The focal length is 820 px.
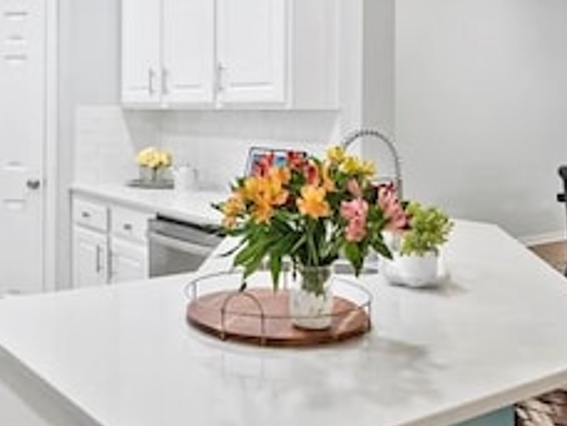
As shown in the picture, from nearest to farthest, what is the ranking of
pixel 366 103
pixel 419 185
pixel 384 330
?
pixel 384 330 → pixel 366 103 → pixel 419 185

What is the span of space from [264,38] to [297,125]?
520mm

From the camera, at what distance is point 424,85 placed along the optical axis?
7105mm

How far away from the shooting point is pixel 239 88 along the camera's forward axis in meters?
3.72

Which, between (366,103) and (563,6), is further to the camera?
(563,6)

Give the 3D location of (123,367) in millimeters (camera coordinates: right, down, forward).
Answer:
(-284, 265, 1448)

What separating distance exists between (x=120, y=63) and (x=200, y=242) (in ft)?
5.27

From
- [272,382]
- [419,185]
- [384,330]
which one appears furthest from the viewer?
[419,185]

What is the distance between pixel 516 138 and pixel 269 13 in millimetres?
5016

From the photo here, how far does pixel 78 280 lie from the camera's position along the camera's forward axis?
4.52m

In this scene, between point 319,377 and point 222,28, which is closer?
point 319,377

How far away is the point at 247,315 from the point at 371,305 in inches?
14.1

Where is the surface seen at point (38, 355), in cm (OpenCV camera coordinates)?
(-45, 26, 150)

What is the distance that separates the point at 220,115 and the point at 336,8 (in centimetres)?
110

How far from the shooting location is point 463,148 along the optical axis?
7.50 metres

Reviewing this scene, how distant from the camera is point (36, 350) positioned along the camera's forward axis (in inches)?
60.1

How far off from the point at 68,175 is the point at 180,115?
73 cm

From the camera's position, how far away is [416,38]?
6973mm

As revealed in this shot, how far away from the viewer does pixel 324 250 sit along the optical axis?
1603 millimetres

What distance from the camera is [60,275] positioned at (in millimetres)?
4578

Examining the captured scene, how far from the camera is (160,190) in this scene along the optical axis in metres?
4.41

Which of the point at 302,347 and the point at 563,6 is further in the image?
the point at 563,6

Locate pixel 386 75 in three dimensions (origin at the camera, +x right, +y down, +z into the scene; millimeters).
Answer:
(438, -601, 3596)
